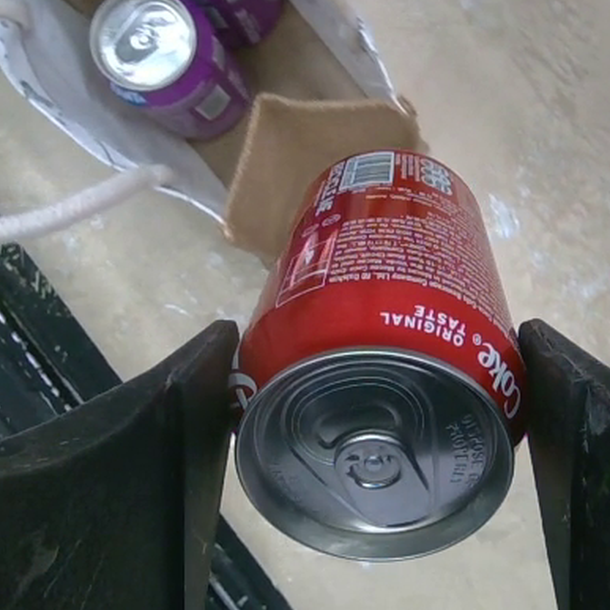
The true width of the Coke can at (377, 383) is six centimetres.
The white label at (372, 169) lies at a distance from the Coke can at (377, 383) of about eight centimetres.
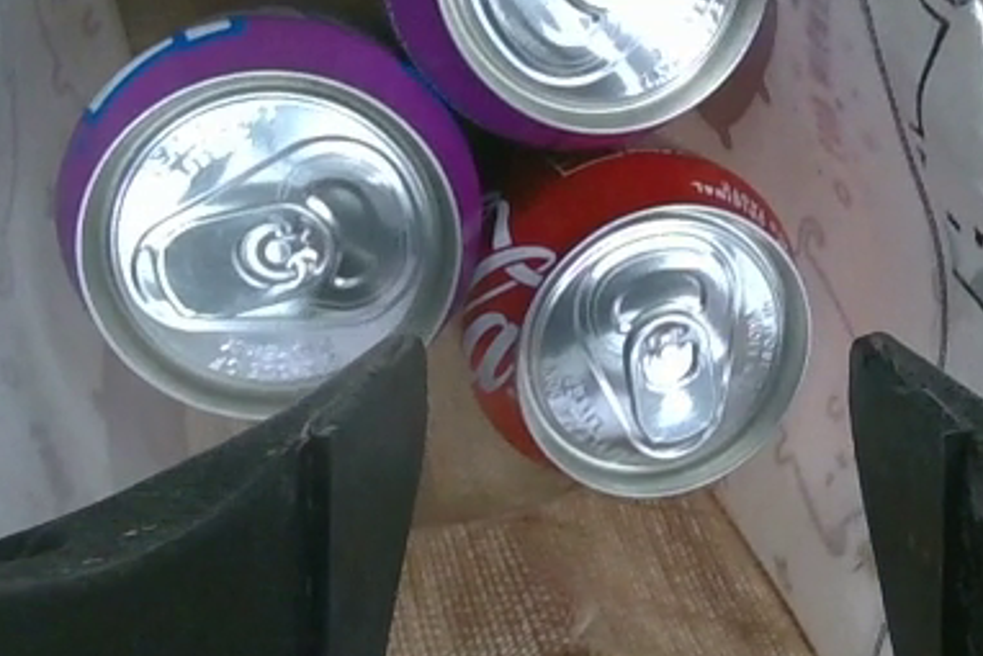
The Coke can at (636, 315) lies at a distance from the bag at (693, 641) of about eight centimetres.
